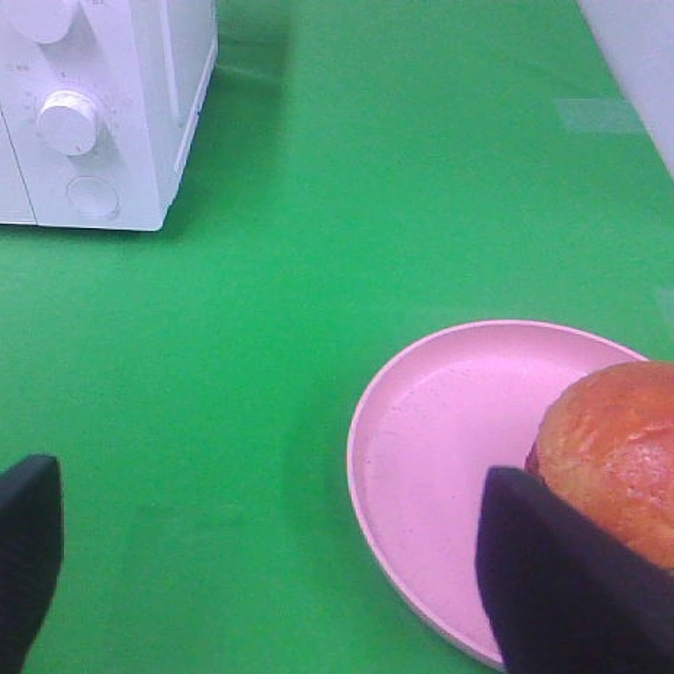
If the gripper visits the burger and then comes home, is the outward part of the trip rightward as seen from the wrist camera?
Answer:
Yes.
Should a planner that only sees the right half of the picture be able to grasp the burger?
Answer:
Yes.
